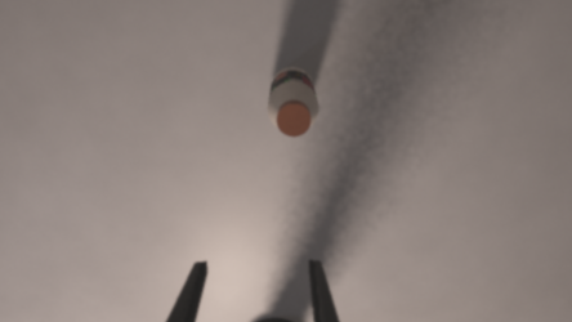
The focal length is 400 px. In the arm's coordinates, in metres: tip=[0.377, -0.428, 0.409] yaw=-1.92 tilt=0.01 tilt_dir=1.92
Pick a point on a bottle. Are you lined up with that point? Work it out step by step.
Bottle: pixel (293, 102)
Where the gripper would land: (276, 71)
Error right in the image ~ 0.015 m
Error up in the image ~ -0.004 m
Image right, in the arm's axes = (cos(yaw), sin(yaw)) = (cos(-1.92), sin(-1.92)) = (-0.342, -0.940)
Image up, in the arm's axes = (-sin(yaw), cos(yaw)) = (0.940, -0.342)
Move = error right * image right + error up * image up = 0.015 * (-0.342, -0.940) + (-0.004) * (0.940, -0.342) = (-0.009, -0.013) m
New position = tip + move = (0.377, -0.428) + (-0.009, -0.013) = (0.368, -0.441) m
Length of the move = sqrt((-0.009)**2 + (-0.013)**2) = 0.016 m
Lined up (within 0.02 m)? 0.016 < 0.02, so yes
